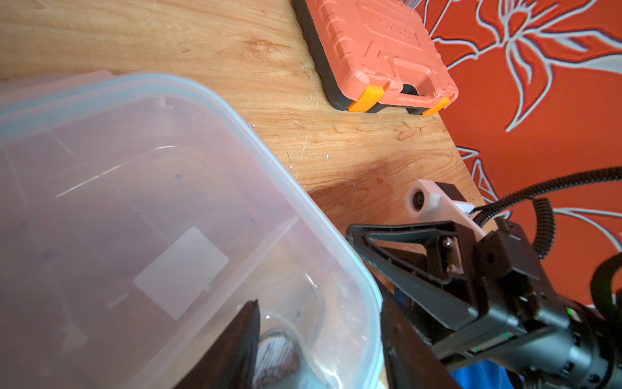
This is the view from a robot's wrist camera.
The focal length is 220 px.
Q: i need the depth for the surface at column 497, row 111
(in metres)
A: 0.442 metres, roughly.
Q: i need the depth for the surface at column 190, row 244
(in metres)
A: 0.152 metres, roughly.
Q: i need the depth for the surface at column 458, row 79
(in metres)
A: 0.484 metres, roughly.
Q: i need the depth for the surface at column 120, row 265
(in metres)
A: 0.130 metres, roughly.
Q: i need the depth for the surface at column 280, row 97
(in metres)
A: 0.241 metres, roughly.
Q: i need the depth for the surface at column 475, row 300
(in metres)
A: 0.138 metres, roughly.
